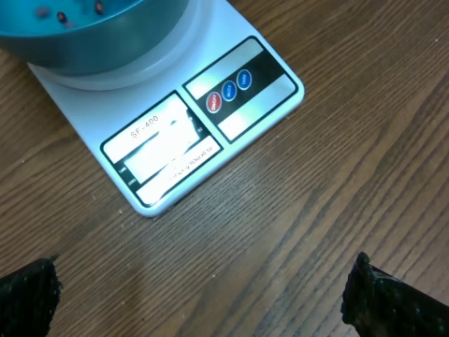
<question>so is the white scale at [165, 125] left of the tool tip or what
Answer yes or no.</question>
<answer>Yes</answer>
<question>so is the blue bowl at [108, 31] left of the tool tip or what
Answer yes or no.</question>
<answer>Yes</answer>
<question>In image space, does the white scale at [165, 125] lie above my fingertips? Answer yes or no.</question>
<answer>Yes</answer>
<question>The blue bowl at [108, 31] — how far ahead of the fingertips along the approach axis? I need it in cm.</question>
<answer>Approximately 9 centimetres</answer>
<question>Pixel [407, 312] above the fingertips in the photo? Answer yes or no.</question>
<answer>No</answer>
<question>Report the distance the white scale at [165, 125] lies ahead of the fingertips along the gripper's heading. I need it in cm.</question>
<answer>Approximately 13 centimetres</answer>
